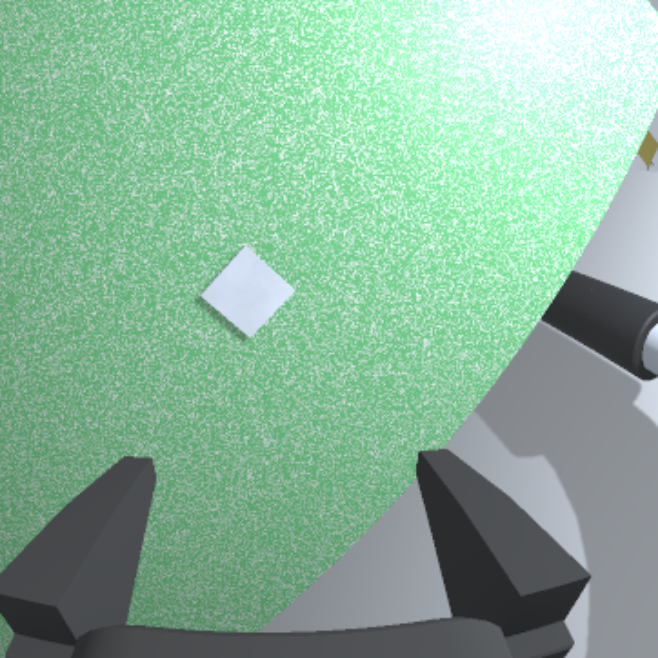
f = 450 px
The point at [468, 300]: left or right of the hand?
a. left b. right
=> b
Is the tile positioned to the left or right of the gripper in this frame?
a. left b. right
=> a
Is the point at [24, 53] on the left or right of the gripper as seen in the photo?
a. left b. right
=> a
